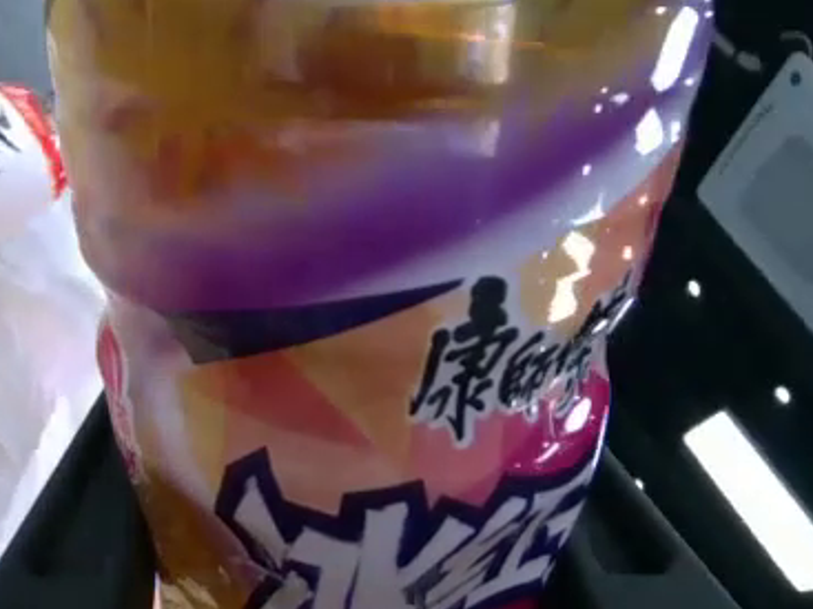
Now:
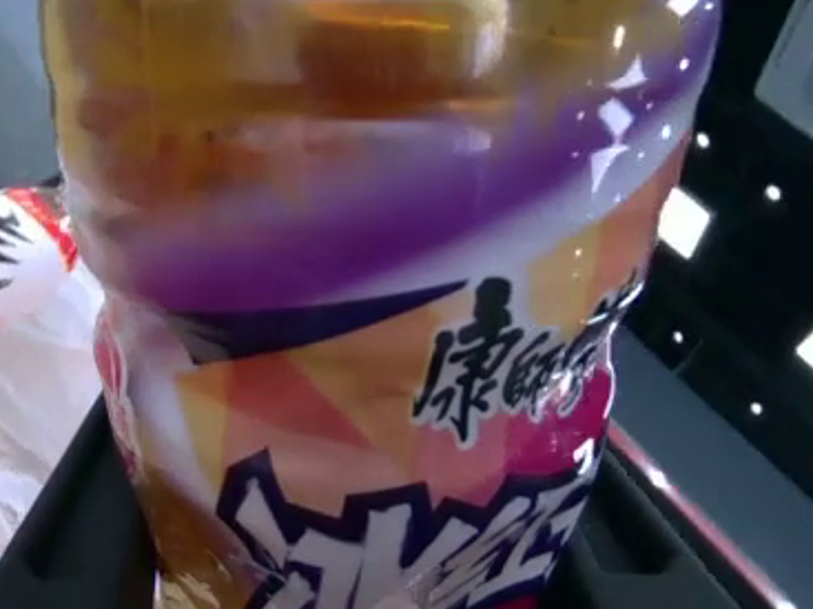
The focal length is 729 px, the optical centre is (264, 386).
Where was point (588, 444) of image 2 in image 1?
on the gripper
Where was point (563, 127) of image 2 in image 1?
on the gripper
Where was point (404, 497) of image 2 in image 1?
on the gripper
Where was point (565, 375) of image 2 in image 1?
on the gripper
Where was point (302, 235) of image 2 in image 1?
on the gripper
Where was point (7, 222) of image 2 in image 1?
out of view
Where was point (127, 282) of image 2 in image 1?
on the gripper
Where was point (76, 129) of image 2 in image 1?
on the gripper
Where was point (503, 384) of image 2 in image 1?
on the gripper
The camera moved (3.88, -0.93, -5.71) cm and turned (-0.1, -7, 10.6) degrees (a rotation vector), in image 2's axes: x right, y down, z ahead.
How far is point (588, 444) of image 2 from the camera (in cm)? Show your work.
Same point in image 1: it moves with the camera, so can't triangulate
Estimated depth ~ 7.4 cm
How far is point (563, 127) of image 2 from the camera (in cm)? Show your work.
Same point in image 1: it moves with the camera, so can't triangulate
Estimated depth ~ 5.5 cm
